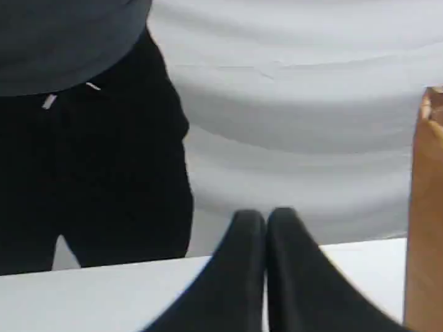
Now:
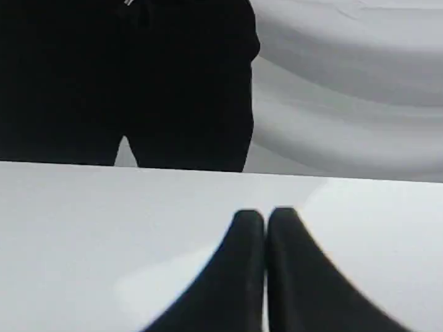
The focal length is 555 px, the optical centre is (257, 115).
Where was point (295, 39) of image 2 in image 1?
[221, 104]
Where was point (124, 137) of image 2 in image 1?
[60, 237]
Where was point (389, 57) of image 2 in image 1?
[312, 110]
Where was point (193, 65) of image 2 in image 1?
[120, 156]
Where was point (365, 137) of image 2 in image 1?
[300, 188]
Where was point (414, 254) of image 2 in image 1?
hidden
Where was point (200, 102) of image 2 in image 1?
[131, 190]
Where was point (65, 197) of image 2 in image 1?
[0, 317]
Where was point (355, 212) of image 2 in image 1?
hidden
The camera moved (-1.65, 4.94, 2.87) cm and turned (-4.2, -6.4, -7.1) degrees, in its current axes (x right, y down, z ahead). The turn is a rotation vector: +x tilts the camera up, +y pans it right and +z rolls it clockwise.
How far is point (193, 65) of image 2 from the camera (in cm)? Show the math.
Same point in image 1: (120, 156)
Lens distortion: small
Corrected for the turn = (120, 156) rotated by (4.2, 6.4, 7.1) degrees = (183, 102)
Shift in y = 102 - 65 = 37 px
Pixels from centre = 102 - 115 = -13 px
Depth = (focal length * move down - pixels from centre * move ahead) / shift = (555 * 4.94 - (-13) * 2.87) / 37 = (2741.7 - (-37.31)) / 37 = 2779.01 / 37 = 75.1 cm
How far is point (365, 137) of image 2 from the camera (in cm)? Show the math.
Same point in image 1: (300, 188)
Lens distortion: small
Corrected for the turn = (300, 188) rotated by (4.2, 6.4, 7.1) degrees = (356, 156)
Shift in y = 156 - 137 = 19 px
Pixels from centre = 156 - 115 = 41 px
Depth = (focal length * move down - pixels from centre * move ahead) / shift = (555 * 4.94 - 41 * 2.87) / 19 = (2741.7 - 117.67) / 19 = 2624.03 / 19 = 138.1 cm
